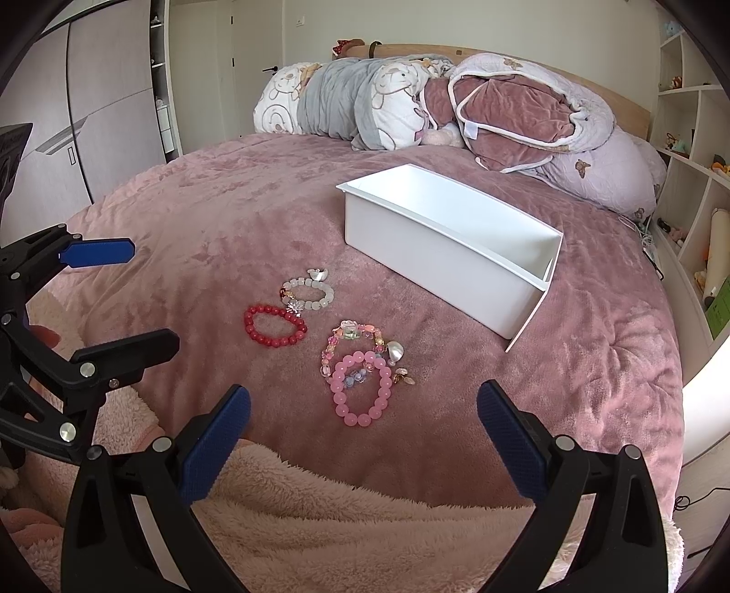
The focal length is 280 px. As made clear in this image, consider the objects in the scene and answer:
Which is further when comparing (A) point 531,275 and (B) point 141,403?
(A) point 531,275

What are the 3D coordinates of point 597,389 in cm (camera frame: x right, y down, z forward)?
(28.3, 10.4, 24.1)

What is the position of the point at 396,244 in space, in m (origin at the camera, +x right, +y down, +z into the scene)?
(0.041, -0.076, 0.356)

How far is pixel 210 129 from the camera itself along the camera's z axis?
222.7 cm

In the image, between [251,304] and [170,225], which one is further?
[170,225]

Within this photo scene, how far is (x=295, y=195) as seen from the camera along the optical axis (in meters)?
0.487

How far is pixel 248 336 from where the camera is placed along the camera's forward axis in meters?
0.298

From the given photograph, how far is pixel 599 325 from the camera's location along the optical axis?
0.318 meters

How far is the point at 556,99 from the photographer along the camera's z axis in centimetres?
60.8

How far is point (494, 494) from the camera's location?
18.1cm

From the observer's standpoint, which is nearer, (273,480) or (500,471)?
(273,480)

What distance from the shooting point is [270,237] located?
1.287 feet

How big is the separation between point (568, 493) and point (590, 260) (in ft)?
2.016

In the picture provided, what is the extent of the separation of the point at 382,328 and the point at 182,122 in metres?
2.981

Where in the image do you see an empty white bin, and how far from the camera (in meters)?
[434, 265], 0.332 meters

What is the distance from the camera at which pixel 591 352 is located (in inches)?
10.99

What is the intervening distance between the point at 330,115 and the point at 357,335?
105.8cm

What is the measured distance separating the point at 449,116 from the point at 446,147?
15.5 cm

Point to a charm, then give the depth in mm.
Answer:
[320, 299], 346 mm
